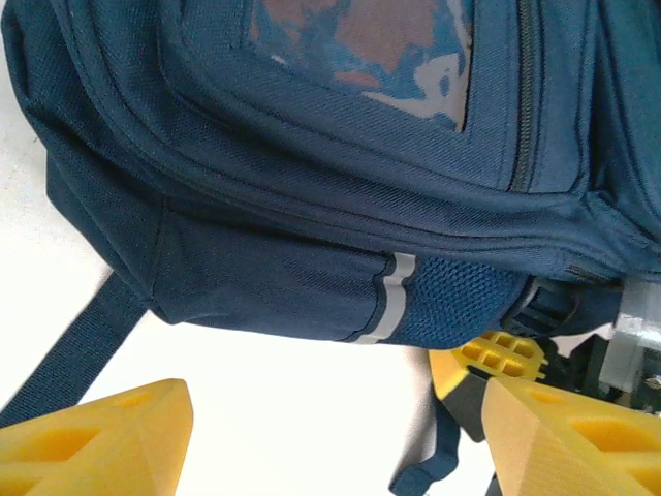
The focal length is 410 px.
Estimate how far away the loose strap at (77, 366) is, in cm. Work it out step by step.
Physical size: about 2.5 cm
Edges: (53, 347), (94, 380)
Size in pixels = sqrt((94 - 53)^2 + (380 - 347)^2) = 53 px
Depth = focal length * physical size / size in pixels = 410 * 2.5 / 53 = 19.3 cm
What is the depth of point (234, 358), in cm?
22.5
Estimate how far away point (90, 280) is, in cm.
19.7
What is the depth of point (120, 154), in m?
0.121
